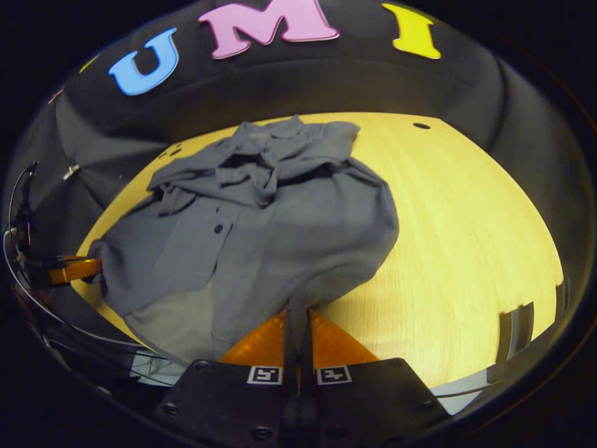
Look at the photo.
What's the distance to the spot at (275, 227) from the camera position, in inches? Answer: I'd say 9.4 inches.
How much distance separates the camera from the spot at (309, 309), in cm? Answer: Roughly 14.0 centimeters from the viewpoint.
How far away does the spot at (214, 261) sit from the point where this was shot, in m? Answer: Around 0.220 meters.
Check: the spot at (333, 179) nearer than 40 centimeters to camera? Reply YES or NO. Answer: YES
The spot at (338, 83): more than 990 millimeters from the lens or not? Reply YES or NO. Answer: NO
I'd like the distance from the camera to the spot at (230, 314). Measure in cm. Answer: I'd estimate 17.2 centimeters.
